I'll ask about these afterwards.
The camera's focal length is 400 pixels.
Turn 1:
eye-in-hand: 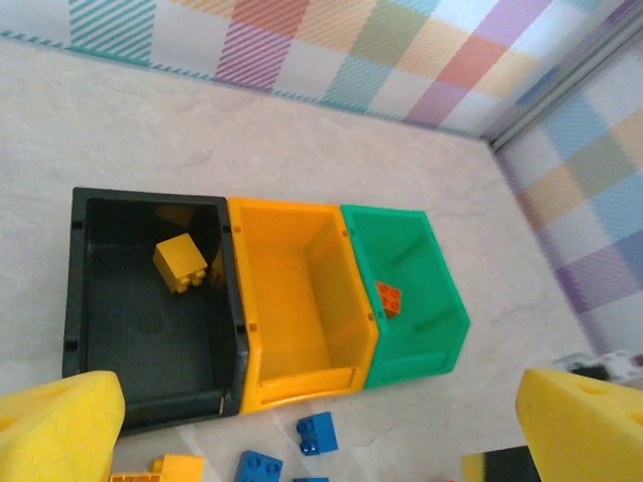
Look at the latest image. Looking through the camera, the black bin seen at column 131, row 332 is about 0.34 meters away.
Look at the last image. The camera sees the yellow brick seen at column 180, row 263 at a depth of 0.35 meters.
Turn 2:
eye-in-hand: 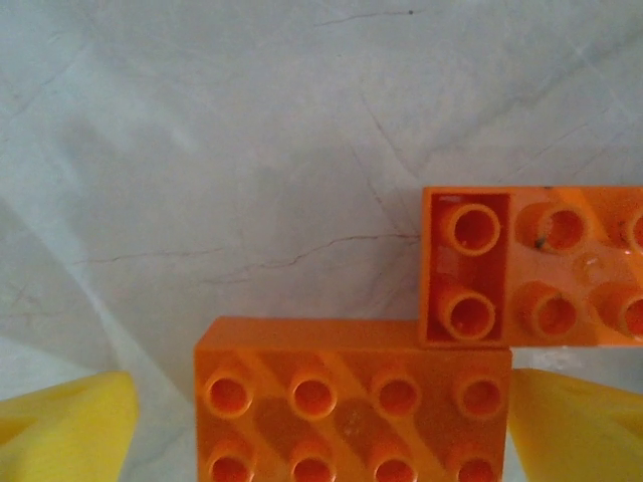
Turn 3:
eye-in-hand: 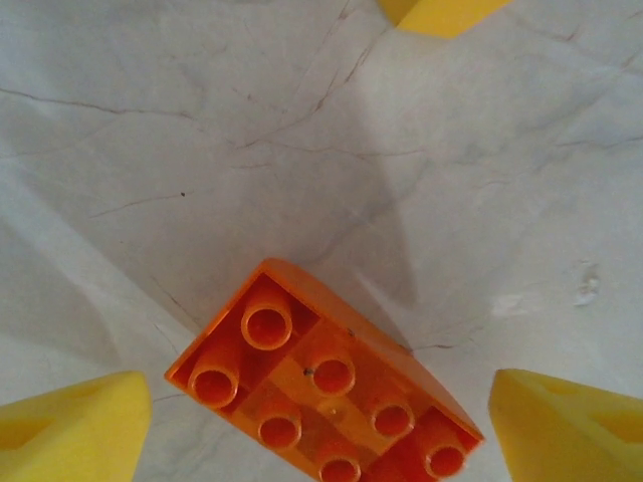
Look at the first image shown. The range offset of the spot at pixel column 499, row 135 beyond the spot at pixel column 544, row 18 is 0.22 meters.
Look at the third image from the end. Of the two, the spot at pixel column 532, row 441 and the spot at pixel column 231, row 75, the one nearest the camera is the spot at pixel column 532, row 441.
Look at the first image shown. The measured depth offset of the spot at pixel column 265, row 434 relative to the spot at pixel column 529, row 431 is 0.26 meters.
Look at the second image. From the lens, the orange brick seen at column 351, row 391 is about 0.08 meters away.
